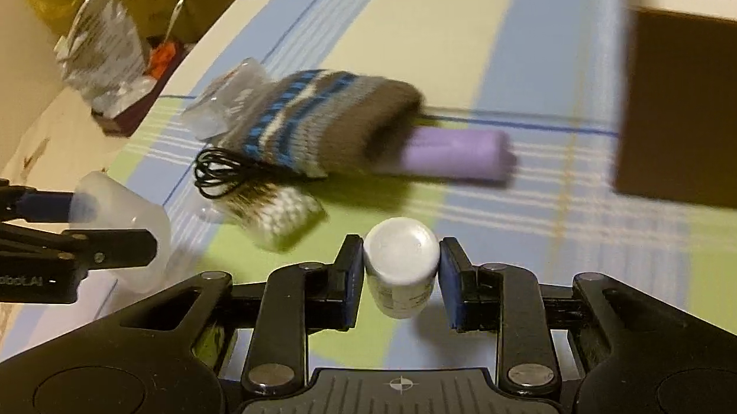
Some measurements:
Does the purple tube stretch wider than 5 cm? Reply YES or NO.
=> NO.
What is the longest dimension of the purple tube? Tell me briefly.
=> 6.7 cm end to end.
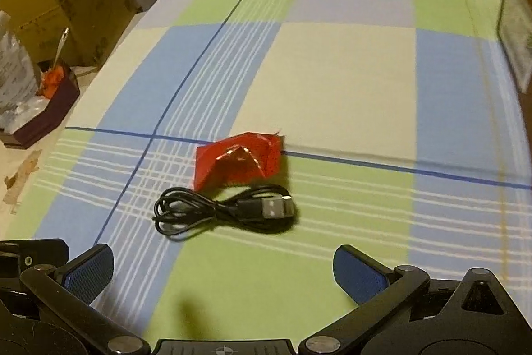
What is the longest dimension of the red foil packet? Tell me briefly.
=> 6.2 cm end to end.
